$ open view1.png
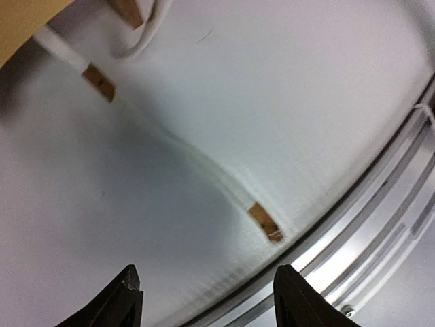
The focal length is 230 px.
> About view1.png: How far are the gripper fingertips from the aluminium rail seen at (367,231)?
Approximately 4.9 inches.
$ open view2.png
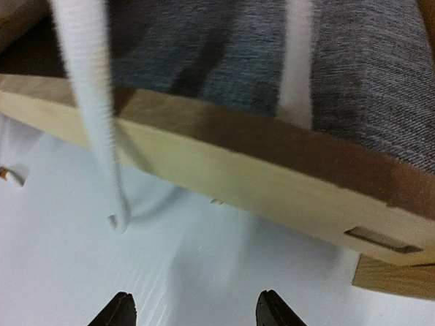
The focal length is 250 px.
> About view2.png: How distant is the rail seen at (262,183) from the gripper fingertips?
Approximately 2.7 inches.
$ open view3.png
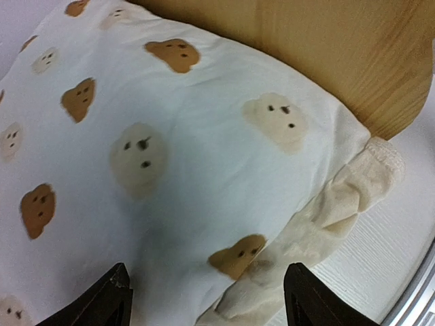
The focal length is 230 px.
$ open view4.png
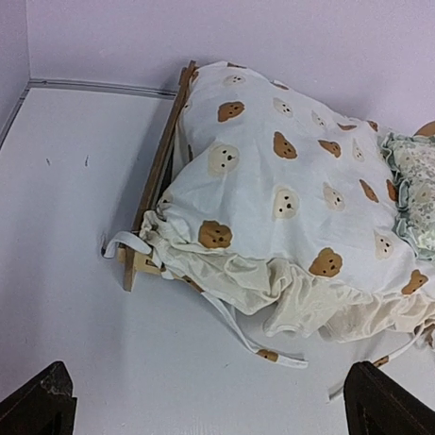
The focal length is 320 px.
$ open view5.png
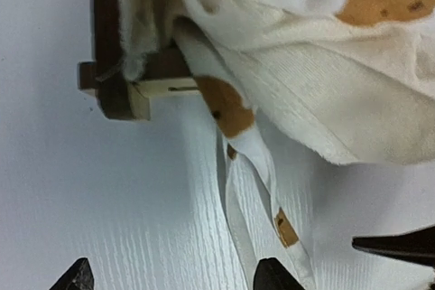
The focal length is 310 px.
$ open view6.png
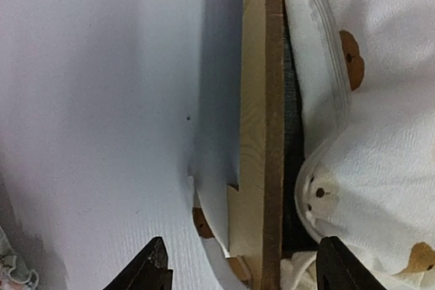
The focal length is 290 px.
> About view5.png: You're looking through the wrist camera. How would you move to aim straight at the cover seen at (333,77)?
Right by 2.0 inches, up by 2.4 inches.
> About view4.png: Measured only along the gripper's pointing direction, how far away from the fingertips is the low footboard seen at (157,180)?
Approximately 10.8 inches.
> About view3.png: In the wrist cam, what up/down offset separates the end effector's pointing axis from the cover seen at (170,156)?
Up by 1.6 inches.
